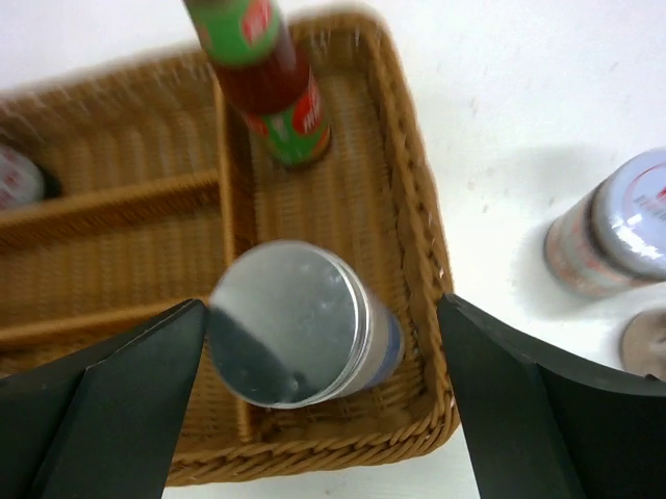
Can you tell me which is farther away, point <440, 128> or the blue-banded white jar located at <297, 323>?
point <440, 128>
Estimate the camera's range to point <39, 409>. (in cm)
6.6
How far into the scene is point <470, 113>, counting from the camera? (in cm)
31.6
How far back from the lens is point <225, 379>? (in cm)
13.8
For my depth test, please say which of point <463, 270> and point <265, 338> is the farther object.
point <463, 270>
